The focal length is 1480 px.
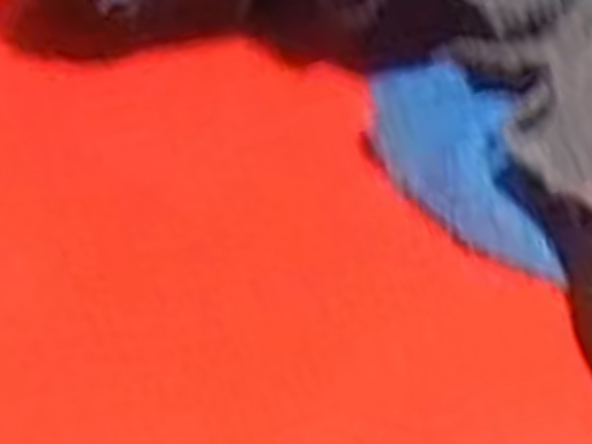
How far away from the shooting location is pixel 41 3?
270 millimetres

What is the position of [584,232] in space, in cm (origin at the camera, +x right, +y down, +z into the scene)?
(4.4, 0.2, 22.2)

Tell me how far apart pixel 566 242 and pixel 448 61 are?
2.03 inches

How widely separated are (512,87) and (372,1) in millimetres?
34

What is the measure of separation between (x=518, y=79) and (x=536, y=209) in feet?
0.12

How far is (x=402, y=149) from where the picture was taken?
0.25 m

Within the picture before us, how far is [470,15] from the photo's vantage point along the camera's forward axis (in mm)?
266

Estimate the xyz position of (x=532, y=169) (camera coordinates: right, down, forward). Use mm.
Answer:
(38, -8, 235)

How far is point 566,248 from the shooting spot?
222mm

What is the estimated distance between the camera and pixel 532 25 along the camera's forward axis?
0.889 feet

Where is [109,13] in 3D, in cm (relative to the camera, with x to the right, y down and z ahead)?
(-3.4, -3.8, 27.0)

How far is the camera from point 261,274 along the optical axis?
309 millimetres

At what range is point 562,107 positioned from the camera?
9.78 inches

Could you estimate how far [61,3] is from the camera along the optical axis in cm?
27.0

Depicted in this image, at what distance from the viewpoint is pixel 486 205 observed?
0.779ft
